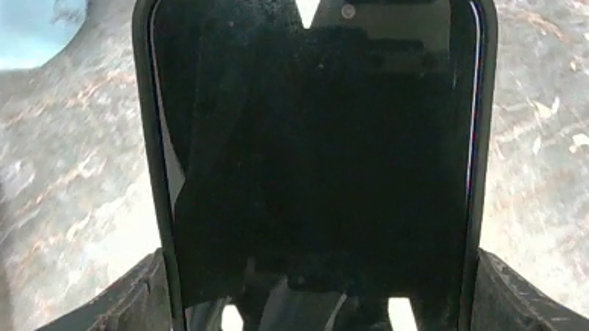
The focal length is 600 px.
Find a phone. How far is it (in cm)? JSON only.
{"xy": [318, 90], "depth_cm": 12.7}
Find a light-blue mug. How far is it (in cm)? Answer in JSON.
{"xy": [34, 11], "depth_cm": 20.1}
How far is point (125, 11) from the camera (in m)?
0.28
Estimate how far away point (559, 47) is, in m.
0.29
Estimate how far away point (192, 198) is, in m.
0.14
